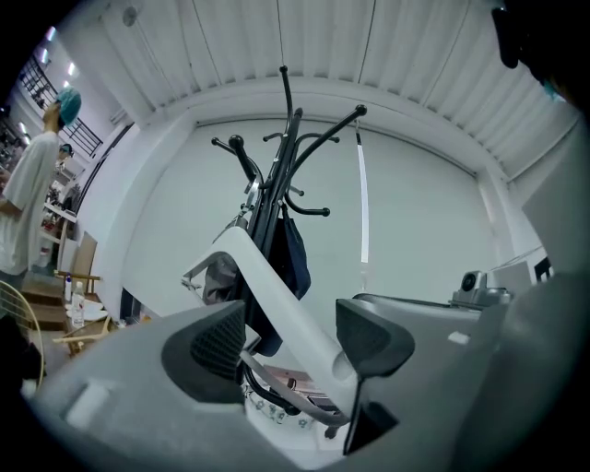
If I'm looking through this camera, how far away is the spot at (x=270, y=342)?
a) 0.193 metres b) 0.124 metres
a) 0.193 metres
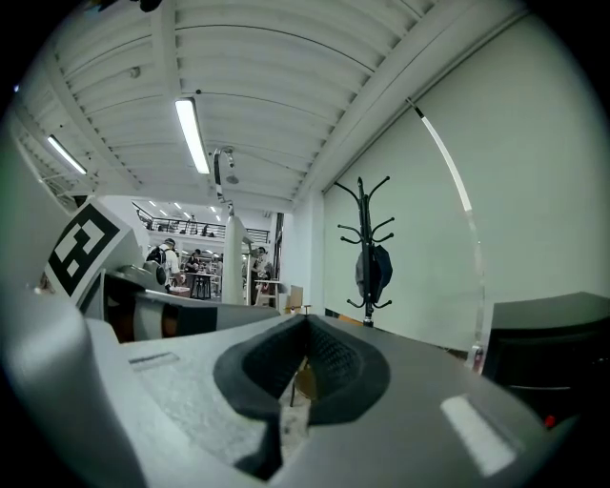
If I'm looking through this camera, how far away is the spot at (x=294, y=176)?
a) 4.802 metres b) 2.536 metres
b) 2.536 metres
